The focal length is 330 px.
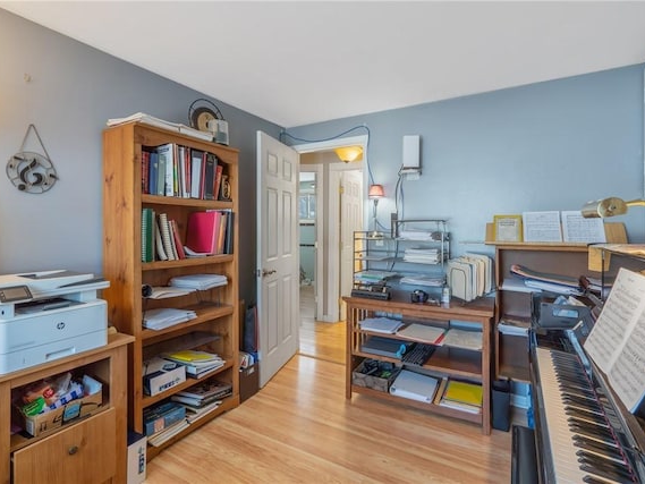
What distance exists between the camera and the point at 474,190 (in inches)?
92.4

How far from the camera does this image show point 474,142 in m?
2.34

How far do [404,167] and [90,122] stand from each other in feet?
6.53

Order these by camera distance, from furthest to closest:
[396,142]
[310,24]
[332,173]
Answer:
[332,173] → [396,142] → [310,24]

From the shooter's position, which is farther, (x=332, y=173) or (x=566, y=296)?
(x=332, y=173)

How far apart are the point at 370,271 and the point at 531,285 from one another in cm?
108

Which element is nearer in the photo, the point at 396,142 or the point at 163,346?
the point at 163,346

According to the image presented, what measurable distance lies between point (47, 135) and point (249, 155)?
1.38 metres

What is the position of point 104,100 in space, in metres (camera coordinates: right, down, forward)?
(-1.19, -0.78, 1.83)

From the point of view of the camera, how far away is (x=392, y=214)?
262 cm

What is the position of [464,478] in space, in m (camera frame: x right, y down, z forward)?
(0.70, 1.16, 1.59)

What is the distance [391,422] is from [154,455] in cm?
137

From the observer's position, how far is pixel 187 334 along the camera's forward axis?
2.31m

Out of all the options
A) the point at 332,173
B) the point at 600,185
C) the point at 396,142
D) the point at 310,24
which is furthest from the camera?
the point at 332,173

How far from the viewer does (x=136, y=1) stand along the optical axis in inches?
55.7

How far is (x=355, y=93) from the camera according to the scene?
7.63 feet

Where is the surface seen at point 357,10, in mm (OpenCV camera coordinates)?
(156, -1016, 1436)

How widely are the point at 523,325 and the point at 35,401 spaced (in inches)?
94.8

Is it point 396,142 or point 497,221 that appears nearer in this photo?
point 497,221

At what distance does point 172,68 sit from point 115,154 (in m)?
0.68

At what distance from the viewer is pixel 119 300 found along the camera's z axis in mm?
1713

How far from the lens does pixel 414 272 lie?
8.40 feet

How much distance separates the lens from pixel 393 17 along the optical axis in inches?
58.2
